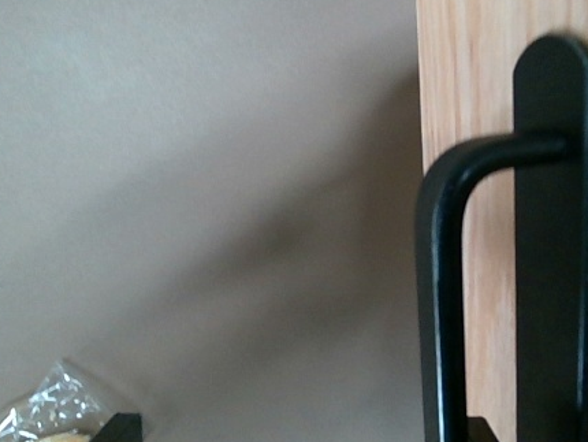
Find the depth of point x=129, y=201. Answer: 13.4 inches
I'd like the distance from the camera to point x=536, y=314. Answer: 5.4 inches
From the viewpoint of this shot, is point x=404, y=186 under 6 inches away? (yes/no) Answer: no
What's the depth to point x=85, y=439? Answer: 14.2 inches
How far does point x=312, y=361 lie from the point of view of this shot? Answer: 15.0 inches
